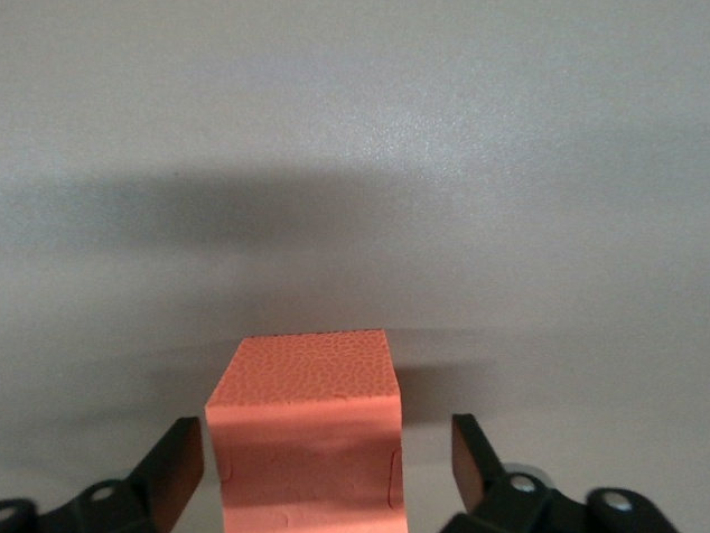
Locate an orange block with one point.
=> (306,430)
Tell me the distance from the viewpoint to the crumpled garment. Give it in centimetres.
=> can't see any crumpled garment
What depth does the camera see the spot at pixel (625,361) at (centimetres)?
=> approximately 18 centimetres
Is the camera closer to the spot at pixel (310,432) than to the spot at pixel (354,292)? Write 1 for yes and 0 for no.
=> 1
